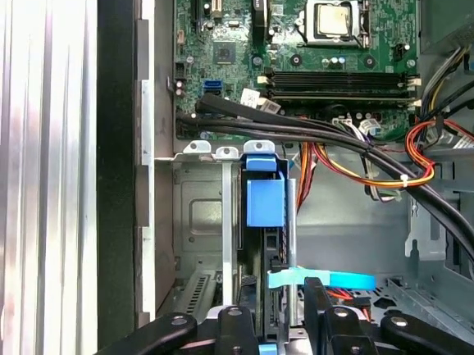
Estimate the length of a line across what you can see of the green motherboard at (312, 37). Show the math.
Actual size ≈ 24.6 cm
Opposite edges: (175, 37), (416, 37)
Size in pixels = 416 - 175 = 241 px
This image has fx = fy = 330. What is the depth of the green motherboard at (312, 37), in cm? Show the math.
Distance from the camera = focal length · actual size / size in pixels = 330 · 24.6 / 241 = 33.7 cm
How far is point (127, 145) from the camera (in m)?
0.161
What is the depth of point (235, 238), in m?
0.187
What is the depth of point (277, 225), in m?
0.181
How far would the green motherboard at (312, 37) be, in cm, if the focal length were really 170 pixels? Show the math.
Distance from the camera = focal length · actual size / size in pixels = 170 · 24.6 / 241 = 17.4 cm
